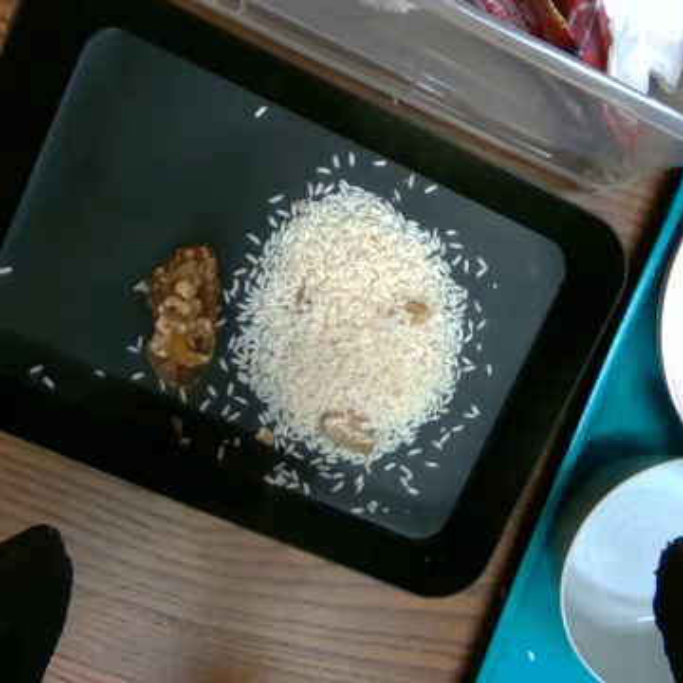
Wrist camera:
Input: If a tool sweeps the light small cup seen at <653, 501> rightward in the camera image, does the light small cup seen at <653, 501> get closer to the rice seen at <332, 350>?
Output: no
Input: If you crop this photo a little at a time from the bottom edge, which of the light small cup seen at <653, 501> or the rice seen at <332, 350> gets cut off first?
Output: the light small cup
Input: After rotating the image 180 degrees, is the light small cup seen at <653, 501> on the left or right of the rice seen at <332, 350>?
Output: left
